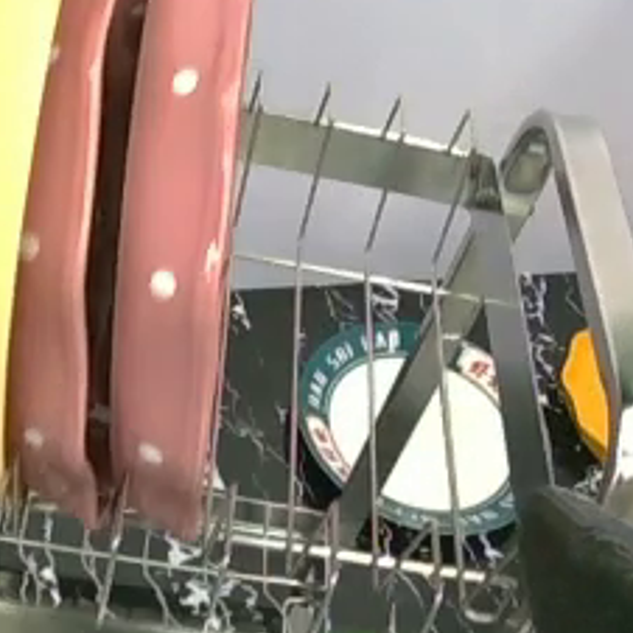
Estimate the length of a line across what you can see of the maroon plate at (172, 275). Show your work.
True size: about 2.6 cm
Edge pixels: (125, 209), (231, 218)
Size in pixels = sqrt((231 - 125)^2 + (218 - 209)^2) = 106 px
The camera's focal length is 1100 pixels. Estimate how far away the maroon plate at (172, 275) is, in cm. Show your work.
Depth = focal length * true size / size in pixels = 1100 * 2.6 / 106 = 27.0 cm
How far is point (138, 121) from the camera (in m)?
0.261
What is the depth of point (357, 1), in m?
0.723
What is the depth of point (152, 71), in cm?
26.2
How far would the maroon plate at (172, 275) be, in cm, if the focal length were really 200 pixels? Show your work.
Depth = focal length * true size / size in pixels = 200 * 2.6 / 106 = 4.9 cm
